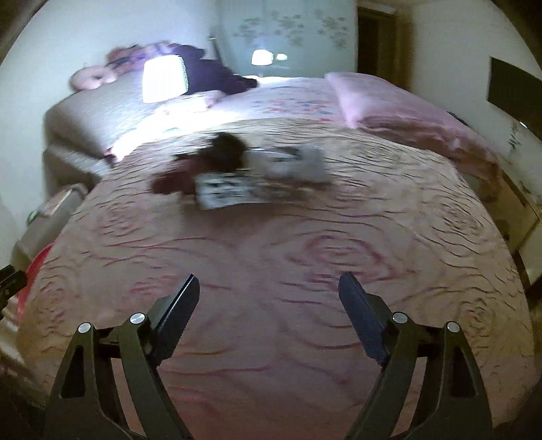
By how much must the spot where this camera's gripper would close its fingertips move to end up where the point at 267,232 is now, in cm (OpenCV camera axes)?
(-0.3, -2.9, 4.2)

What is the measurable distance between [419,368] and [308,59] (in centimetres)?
370.5

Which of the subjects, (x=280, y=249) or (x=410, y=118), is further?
(x=410, y=118)

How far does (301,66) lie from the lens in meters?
2.644

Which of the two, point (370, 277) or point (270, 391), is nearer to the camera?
point (270, 391)

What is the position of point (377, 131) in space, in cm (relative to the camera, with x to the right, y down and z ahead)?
(34.8, -29.5, 56.4)

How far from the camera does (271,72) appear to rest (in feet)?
9.130

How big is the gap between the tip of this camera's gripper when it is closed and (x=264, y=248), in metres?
0.036

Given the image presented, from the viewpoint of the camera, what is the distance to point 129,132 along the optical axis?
0.812m

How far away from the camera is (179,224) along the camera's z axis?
0.180 m

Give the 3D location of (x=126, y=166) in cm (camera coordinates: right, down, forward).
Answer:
(-22.8, -9.0, 27.0)

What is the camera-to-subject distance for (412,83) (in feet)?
7.325

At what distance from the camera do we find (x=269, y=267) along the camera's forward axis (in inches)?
5.81

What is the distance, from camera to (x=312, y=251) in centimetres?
15.6

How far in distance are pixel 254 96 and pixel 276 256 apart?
1.286m

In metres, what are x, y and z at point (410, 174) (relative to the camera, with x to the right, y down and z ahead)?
(0.190, -0.065, 0.231)

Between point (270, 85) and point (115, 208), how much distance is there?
1.712m

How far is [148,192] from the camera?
0.217 metres

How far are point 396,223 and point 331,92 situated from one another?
1.366 metres

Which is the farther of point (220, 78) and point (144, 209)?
point (220, 78)

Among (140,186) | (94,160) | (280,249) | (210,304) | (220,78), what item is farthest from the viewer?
(220,78)

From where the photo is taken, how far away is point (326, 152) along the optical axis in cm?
26.4

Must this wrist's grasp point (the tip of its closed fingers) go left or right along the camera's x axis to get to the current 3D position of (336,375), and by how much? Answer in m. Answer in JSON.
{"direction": "right", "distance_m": 0.038}

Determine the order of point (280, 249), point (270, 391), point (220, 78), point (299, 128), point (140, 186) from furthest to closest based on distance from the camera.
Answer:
point (220, 78) → point (299, 128) → point (140, 186) → point (280, 249) → point (270, 391)

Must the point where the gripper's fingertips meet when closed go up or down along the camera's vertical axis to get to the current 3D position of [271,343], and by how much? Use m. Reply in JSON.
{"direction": "down", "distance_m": 0.036}

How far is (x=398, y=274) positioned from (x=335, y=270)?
2.11 inches

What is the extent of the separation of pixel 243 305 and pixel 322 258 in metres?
0.067
